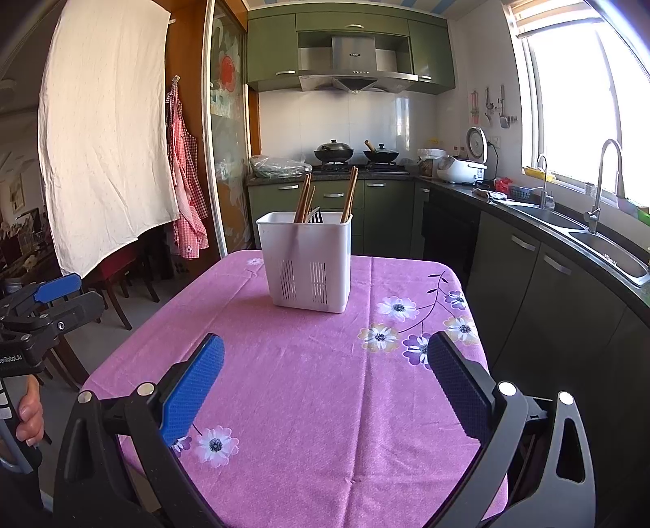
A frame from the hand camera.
estimated depth of pixel (216, 130): 1208 millimeters
3D dist pixel (460, 397) to pixel (506, 248): 975 millimeters
pixel (275, 149) vs pixel (371, 450) nearer camera: pixel (371, 450)
pixel (460, 397) distance from viewpoint: 72 millimeters
more distant: pixel (506, 248) or pixel (191, 206): pixel (191, 206)
